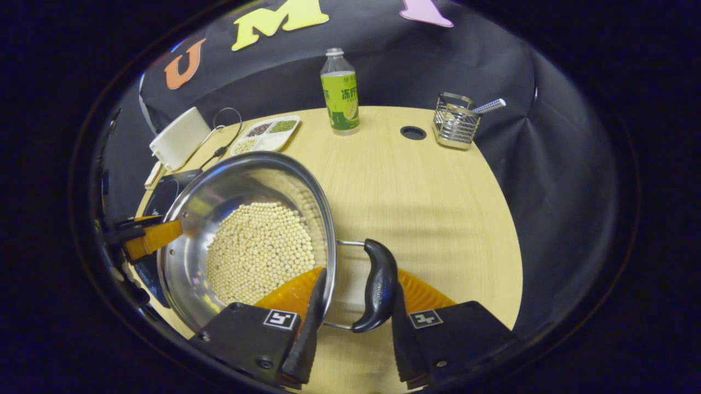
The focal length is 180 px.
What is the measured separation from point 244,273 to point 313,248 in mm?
101

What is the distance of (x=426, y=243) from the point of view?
20.3 cm

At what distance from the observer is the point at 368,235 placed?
0.711 ft

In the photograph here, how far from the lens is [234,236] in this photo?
200 millimetres

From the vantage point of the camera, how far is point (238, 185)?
0.672 ft

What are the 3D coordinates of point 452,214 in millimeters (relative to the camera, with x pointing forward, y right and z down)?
(223, 144, 21)

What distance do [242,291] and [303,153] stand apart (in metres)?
0.284

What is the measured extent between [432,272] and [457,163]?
22.7cm

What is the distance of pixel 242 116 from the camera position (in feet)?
1.661

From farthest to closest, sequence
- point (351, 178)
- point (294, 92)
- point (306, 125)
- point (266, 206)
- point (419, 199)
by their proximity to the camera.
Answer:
point (294, 92) → point (306, 125) → point (351, 178) → point (419, 199) → point (266, 206)

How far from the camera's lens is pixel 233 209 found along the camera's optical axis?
218mm

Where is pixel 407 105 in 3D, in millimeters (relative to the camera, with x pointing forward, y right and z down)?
(491, 187, -373)

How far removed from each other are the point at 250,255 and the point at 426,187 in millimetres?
274

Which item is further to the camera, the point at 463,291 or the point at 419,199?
the point at 419,199

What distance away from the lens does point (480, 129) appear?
0.484 meters

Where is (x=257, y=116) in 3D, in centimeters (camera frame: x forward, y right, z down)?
(52.1, -36.1, -37.0)

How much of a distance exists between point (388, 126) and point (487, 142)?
508 millimetres

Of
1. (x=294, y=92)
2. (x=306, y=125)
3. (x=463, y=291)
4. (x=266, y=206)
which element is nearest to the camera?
(x=463, y=291)

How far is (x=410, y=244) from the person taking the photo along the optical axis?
205mm

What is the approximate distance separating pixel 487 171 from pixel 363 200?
0.259 m

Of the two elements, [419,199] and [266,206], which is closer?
[266,206]

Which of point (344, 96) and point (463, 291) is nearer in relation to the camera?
point (463, 291)

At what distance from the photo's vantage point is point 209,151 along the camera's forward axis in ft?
1.197
